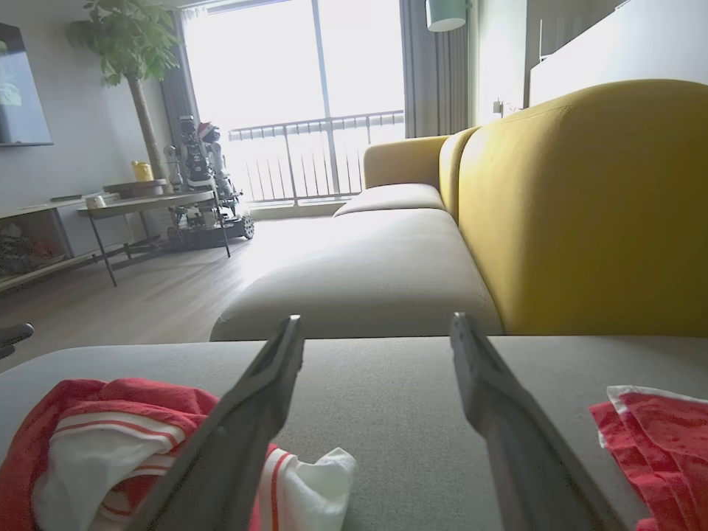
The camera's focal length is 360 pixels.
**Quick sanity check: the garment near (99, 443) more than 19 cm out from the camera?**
yep

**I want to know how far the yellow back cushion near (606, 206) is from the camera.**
49.8 cm

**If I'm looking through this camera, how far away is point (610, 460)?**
25.0 cm

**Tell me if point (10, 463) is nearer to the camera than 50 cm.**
yep

